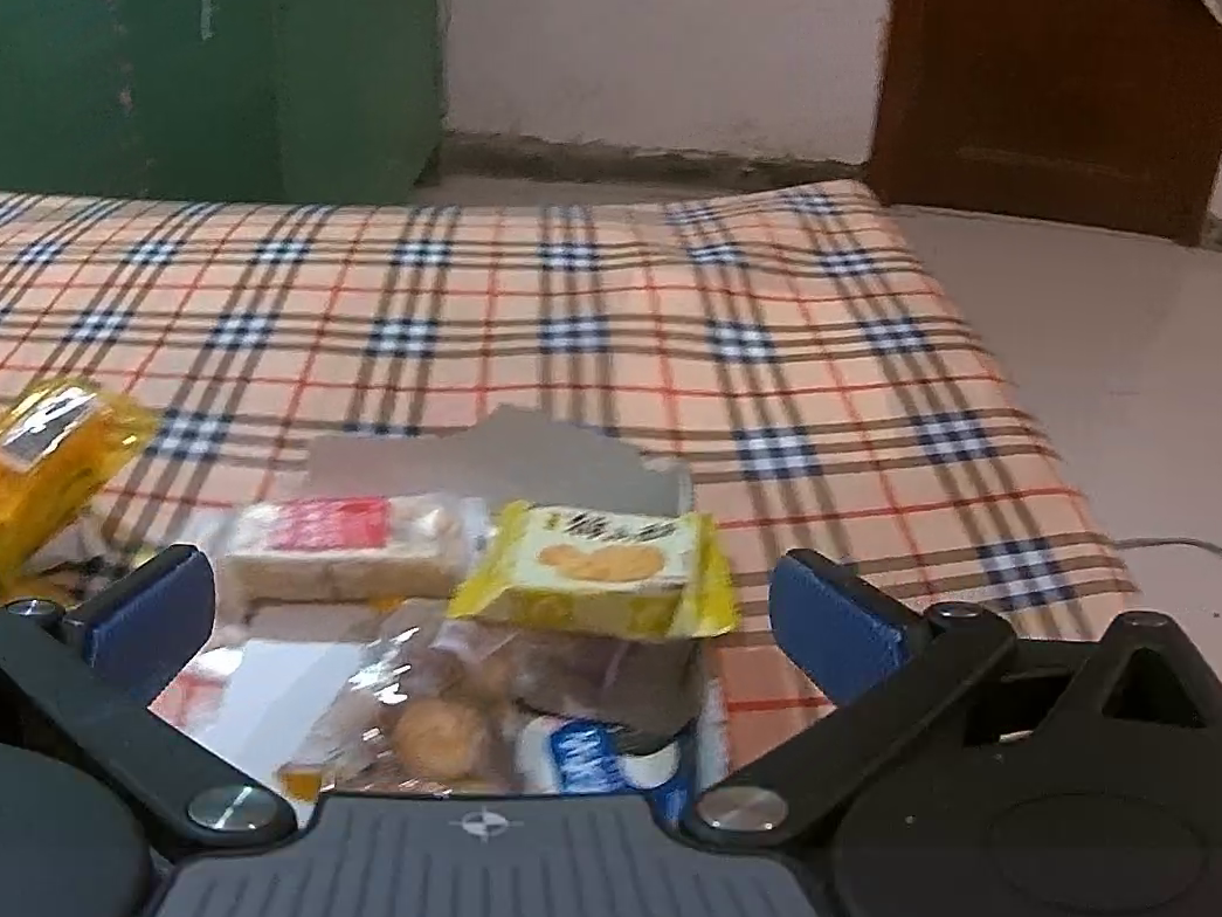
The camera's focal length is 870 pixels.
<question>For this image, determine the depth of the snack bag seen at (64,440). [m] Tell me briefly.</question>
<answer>Looks like 0.312 m.</answer>
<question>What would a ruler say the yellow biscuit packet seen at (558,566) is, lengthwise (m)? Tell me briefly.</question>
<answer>0.083 m, roughly.</answer>
